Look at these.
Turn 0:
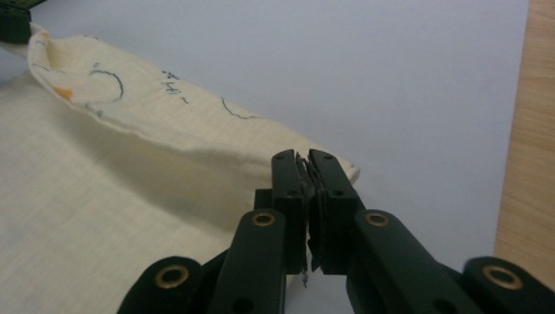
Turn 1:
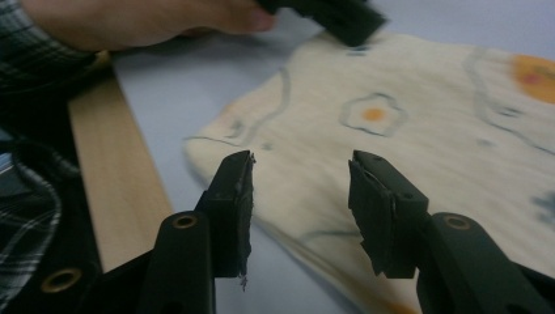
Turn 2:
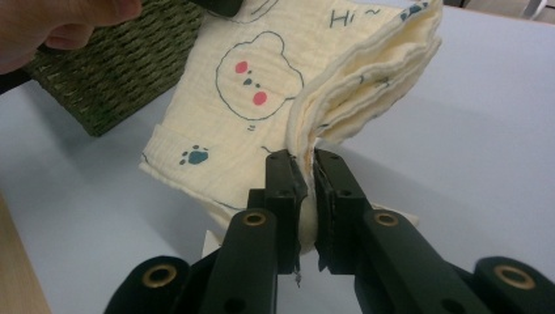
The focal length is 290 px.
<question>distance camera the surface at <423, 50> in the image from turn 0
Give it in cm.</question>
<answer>23.7 centimetres, roughly.</answer>
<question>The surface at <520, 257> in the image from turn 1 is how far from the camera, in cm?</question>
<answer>I'd say 10.9 centimetres.</answer>
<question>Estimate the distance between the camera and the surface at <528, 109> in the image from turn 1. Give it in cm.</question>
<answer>Roughly 13.9 centimetres from the viewpoint.</answer>
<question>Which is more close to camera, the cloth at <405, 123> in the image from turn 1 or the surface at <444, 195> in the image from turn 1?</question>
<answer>It's the surface at <444, 195> in the image from turn 1.</answer>
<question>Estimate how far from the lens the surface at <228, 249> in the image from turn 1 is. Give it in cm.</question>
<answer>Estimated at 7.3 centimetres.</answer>
